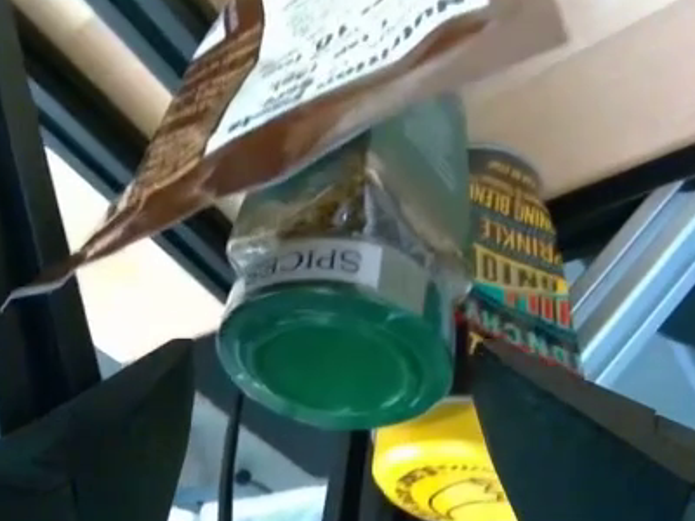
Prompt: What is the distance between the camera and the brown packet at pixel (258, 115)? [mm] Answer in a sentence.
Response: From the viewpoint of this photo, the brown packet at pixel (258, 115) is 80 millimeters away.

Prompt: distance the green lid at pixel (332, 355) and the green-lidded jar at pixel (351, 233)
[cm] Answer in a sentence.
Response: The direct distance between the green lid at pixel (332, 355) and the green-lidded jar at pixel (351, 233) works out to 2.3 centimeters.

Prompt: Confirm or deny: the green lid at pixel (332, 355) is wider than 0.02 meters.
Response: yes

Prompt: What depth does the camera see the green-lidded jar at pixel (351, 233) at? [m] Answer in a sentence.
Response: Seen from the camera, the green-lidded jar at pixel (351, 233) lies at a depth of 0.101 meters.

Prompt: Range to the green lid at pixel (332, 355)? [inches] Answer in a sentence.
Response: The green lid at pixel (332, 355) sits 4.1 inches from the camera.

